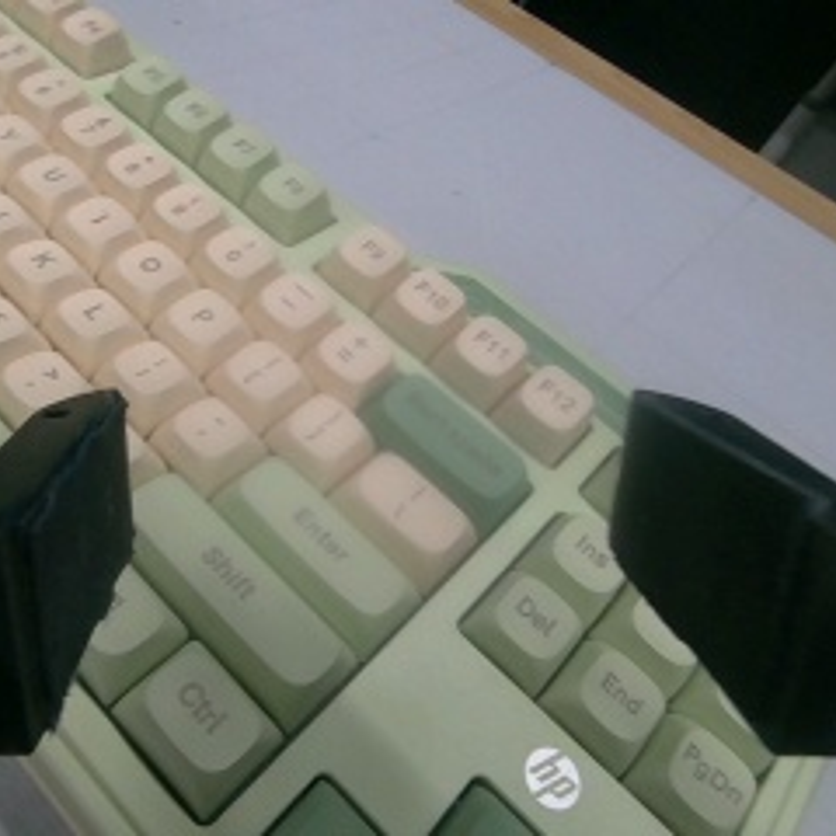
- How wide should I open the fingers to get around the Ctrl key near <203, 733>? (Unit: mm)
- That'd be about 21 millimetres.
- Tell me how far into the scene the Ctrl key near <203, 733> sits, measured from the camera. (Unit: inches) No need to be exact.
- About 5 inches.
